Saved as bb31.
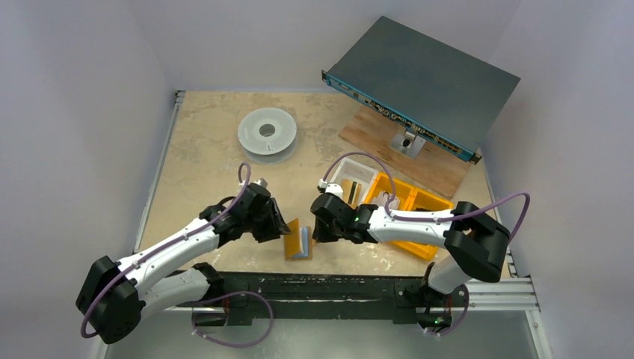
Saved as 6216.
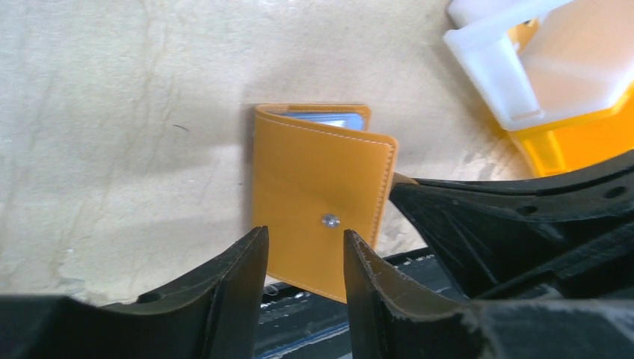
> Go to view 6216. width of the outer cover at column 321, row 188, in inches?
I'd say 2.8 in.
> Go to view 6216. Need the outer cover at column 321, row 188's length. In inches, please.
Approximately 4.4 in.
